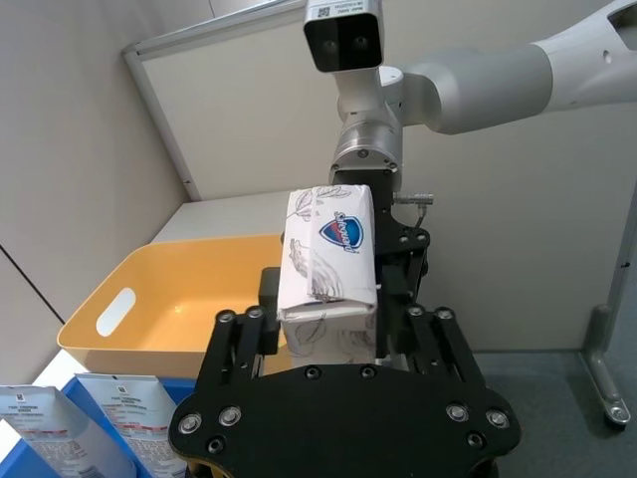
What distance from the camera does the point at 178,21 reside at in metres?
0.984

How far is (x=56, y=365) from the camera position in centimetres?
52.8

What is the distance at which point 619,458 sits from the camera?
832 millimetres

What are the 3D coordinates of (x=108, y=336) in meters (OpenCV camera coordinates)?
(-0.251, 0.116, 0.468)

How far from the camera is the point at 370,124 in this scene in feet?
0.966

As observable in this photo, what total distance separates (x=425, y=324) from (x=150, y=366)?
1.113 ft

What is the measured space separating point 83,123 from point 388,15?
21.06 inches

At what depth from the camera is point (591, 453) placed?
2.782 feet

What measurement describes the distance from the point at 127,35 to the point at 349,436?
2.958 ft

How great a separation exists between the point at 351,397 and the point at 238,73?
28.88 inches

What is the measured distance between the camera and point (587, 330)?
3.159 ft

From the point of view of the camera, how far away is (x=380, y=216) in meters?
0.243

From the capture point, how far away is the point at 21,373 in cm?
50.2

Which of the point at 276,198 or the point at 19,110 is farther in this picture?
the point at 276,198

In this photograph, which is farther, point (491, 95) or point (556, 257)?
point (556, 257)

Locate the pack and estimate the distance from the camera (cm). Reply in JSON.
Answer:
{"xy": [330, 256], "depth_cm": 16.2}

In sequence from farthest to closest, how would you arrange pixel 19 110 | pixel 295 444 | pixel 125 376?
pixel 19 110 → pixel 125 376 → pixel 295 444

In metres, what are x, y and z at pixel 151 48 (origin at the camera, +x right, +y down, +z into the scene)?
(-0.312, -0.360, 0.729)
